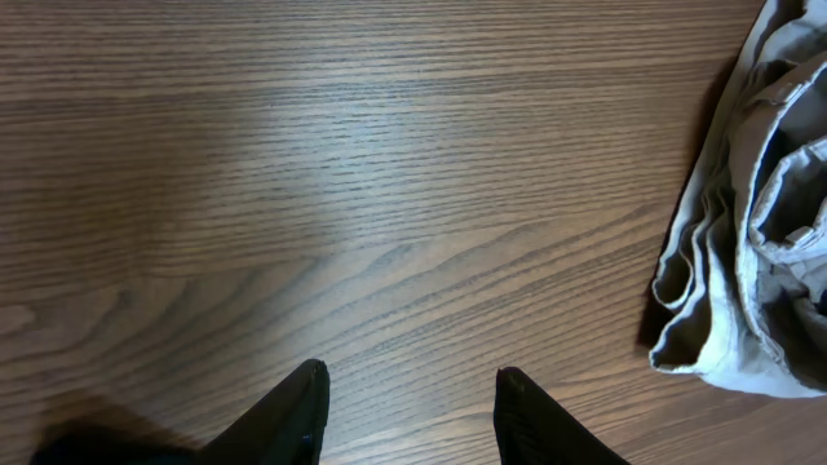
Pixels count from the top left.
Looking at the image, is the beige twill-cloth trousers at pixel [739, 283] situated on the gripper's left or right?
A) left B) right
Answer: B)
Along the approach direction, how far is the beige twill-cloth trousers at pixel [739, 283] past the fingertips?
A) 18.0 inches B) 11.3 inches C) 7.1 inches D) 28.7 inches
Answer: C)
